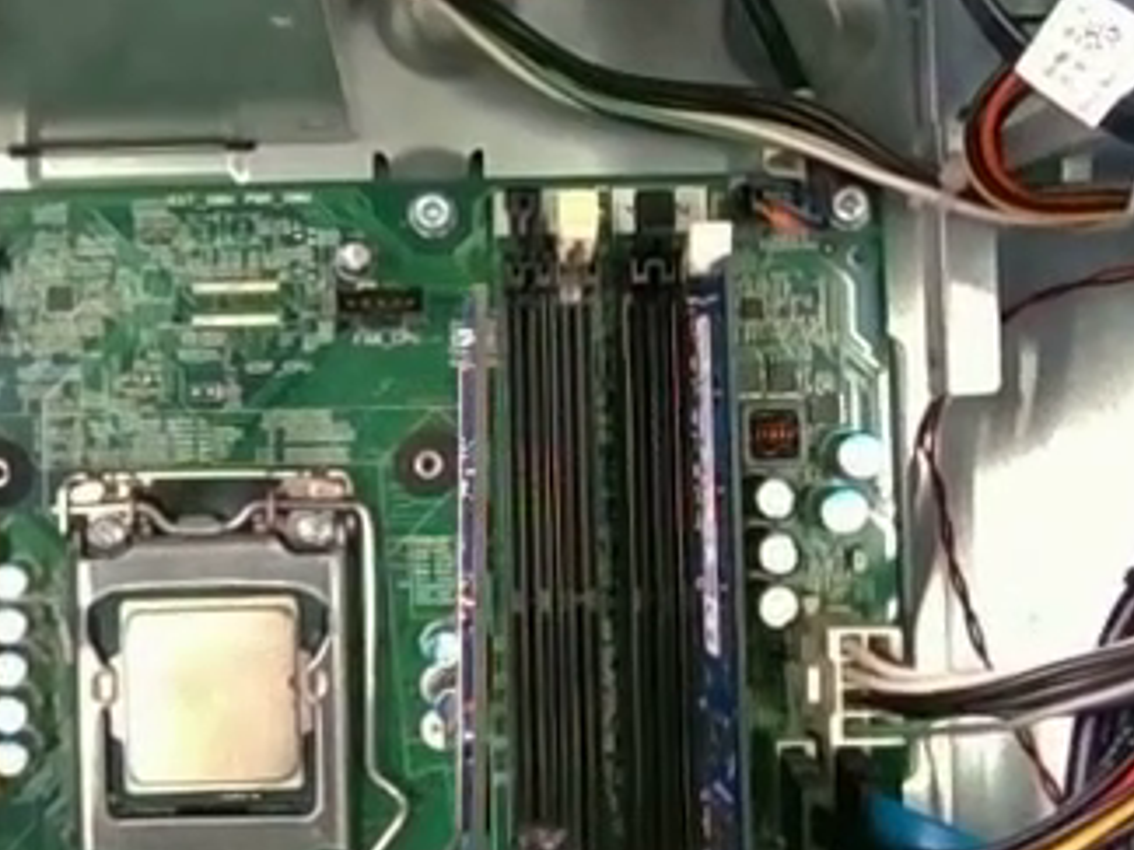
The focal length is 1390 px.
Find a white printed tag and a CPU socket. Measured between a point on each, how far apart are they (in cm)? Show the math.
White printed tag: pixel (1093, 47), depth ≈ 16.8 cm
CPU socket: pixel (225, 596), depth ≈ 23.5 cm
Offset across the image ≈ 13.8 cm
Depth offset = 23.5 − 16.8 = 6.7 cm
Total distance = √(offset across the image² + depth offset²) = √(13.8² + 6.7²) = 15.3 cm
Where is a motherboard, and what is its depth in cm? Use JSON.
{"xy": [61, 582], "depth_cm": 23.9}
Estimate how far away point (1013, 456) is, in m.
0.251
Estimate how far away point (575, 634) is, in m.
0.234
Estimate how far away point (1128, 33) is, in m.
0.161
